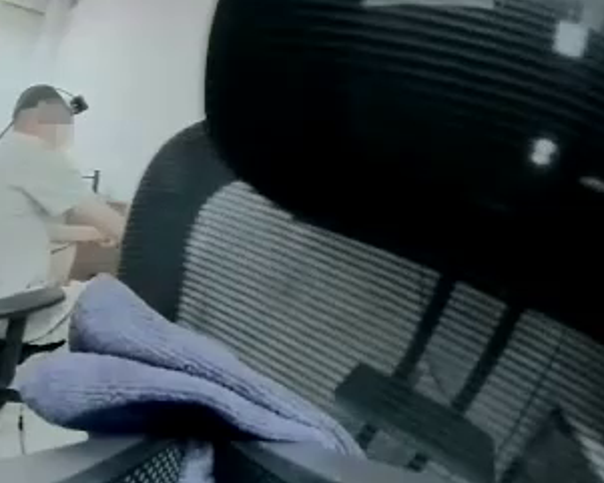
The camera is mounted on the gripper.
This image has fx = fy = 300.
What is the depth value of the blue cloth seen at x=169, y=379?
About 3.0 inches
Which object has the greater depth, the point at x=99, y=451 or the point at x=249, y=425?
The point at x=249, y=425
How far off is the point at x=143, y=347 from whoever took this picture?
About 3.1 inches
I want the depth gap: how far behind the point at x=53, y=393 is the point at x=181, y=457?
About 0.8 inches
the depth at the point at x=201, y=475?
About 3.3 inches
